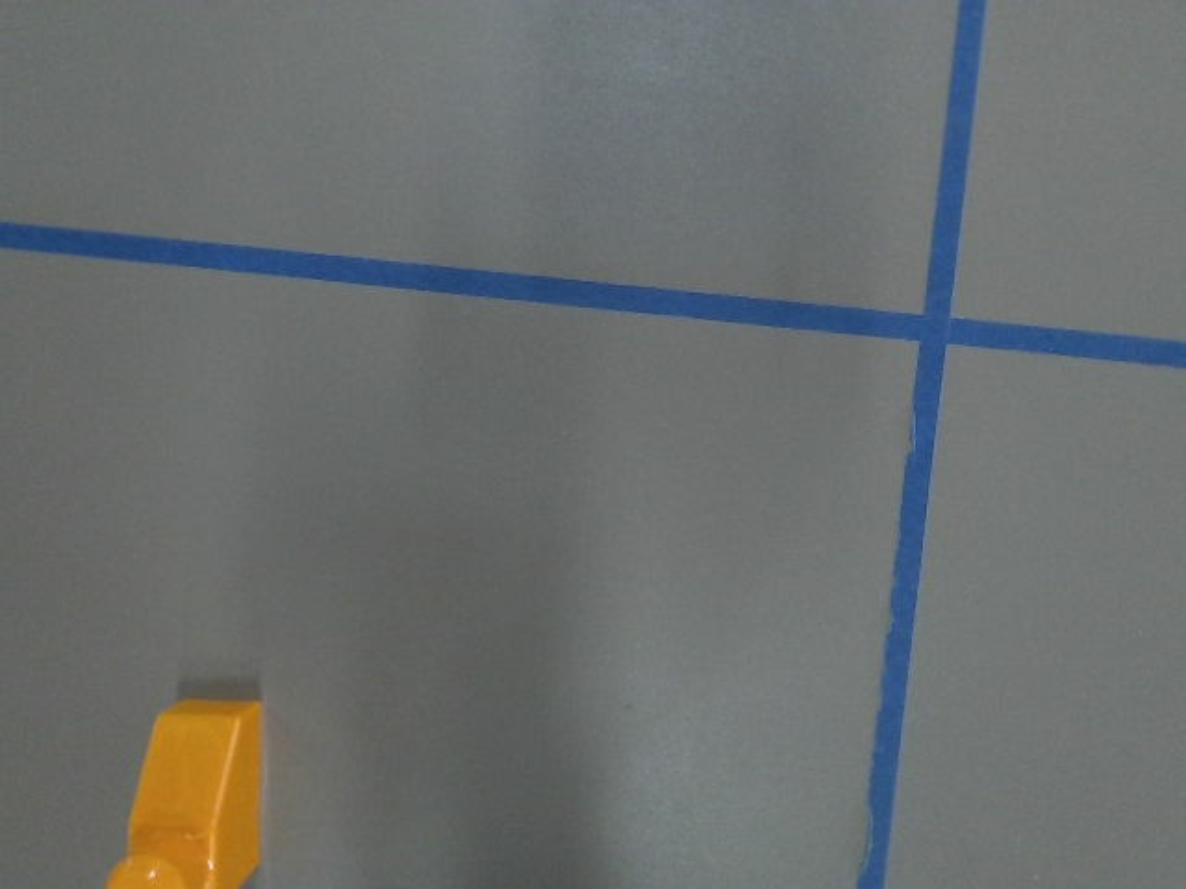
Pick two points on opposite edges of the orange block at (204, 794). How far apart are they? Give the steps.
True span ≈ 4.3 cm
Endpoints: (138, 794), (260, 794)
Span in pixels = 260 − 138 = 122 px
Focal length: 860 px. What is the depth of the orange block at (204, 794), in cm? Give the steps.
Depth = focal length × true span ÷ span in pixels = 860 × 4.3 ÷ 122 = 30.3 cm
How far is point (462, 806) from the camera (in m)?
0.326
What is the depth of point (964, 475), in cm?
31.9
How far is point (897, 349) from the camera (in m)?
0.320
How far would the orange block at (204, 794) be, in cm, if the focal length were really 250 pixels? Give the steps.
Depth = focal length × true span ÷ span in pixels = 250 × 4.3 ÷ 122 = 8.8 cm
